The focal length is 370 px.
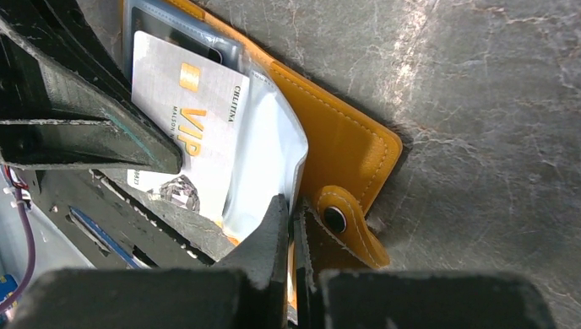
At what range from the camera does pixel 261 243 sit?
0.094m

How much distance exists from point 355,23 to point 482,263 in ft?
0.290

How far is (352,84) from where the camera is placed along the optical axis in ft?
0.412

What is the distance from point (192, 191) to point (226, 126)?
44 millimetres

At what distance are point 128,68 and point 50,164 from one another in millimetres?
58

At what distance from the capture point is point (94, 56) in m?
0.163

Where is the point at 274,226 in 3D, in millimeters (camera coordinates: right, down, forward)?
(-4, 18, 107)

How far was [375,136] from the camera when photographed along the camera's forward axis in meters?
0.122

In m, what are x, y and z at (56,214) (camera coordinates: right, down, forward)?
(-0.243, 0.052, 0.382)

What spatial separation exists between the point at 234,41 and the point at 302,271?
0.337ft

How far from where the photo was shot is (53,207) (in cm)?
36.6

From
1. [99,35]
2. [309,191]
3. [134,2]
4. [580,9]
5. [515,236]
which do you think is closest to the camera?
[580,9]

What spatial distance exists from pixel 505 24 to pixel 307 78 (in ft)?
0.217

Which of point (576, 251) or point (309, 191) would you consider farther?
point (309, 191)

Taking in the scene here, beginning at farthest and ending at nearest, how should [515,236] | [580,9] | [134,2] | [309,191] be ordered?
[134,2] → [309,191] → [515,236] → [580,9]

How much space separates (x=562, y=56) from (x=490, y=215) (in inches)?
1.90

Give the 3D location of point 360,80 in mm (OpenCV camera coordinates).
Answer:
(24, -29, 123)

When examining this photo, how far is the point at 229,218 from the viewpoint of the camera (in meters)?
0.182

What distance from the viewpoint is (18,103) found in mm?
165

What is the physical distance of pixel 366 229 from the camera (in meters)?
0.130

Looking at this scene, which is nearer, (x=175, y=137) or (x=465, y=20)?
(x=465, y=20)

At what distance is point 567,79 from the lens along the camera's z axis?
0.088 metres
